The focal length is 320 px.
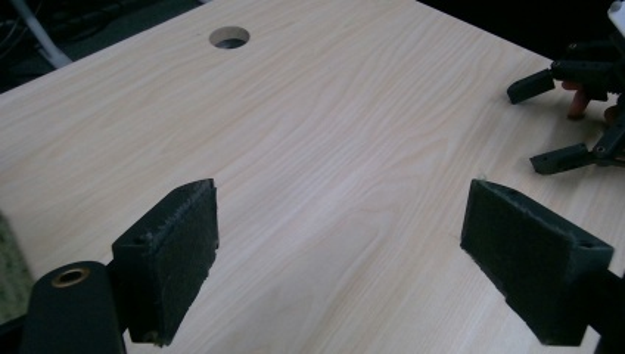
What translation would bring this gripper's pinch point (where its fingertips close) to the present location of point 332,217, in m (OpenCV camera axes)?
(0.006, 0.025, 0.147)

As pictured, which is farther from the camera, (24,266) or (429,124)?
(429,124)

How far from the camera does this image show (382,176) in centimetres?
28.5

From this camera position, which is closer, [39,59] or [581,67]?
[581,67]

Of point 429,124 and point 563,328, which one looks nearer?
point 563,328

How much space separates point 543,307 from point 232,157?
25.7 cm

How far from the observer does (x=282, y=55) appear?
0.376 m

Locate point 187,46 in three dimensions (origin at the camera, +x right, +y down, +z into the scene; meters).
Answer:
(-0.149, -0.156, 0.379)

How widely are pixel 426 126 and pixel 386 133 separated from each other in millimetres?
44

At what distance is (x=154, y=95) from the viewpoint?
12.99 inches

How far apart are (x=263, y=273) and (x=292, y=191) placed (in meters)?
0.073

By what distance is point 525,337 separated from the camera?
0.216 metres

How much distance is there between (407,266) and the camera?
24.0 centimetres

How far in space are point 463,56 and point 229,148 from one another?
1.001 feet

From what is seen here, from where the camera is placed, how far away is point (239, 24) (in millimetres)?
408

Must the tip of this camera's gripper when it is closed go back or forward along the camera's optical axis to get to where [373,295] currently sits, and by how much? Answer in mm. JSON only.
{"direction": "forward", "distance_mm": 114}

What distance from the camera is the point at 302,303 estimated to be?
0.222 metres

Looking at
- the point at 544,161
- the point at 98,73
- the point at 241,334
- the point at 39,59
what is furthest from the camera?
the point at 39,59

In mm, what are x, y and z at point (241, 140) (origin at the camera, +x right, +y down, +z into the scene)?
(-67, -34, 301)

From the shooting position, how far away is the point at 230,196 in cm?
26.6

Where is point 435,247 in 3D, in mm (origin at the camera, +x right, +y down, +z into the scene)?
(96, 55, 250)

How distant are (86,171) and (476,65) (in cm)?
42.8

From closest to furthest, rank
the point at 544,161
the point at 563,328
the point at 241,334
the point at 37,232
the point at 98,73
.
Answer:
the point at 563,328, the point at 241,334, the point at 37,232, the point at 544,161, the point at 98,73

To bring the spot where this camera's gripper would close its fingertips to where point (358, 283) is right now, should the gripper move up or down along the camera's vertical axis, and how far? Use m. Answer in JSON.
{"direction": "down", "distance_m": 0.070}

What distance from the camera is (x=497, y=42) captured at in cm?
41.2

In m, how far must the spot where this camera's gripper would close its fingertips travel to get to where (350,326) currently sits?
0.139

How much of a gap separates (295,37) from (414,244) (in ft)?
0.944
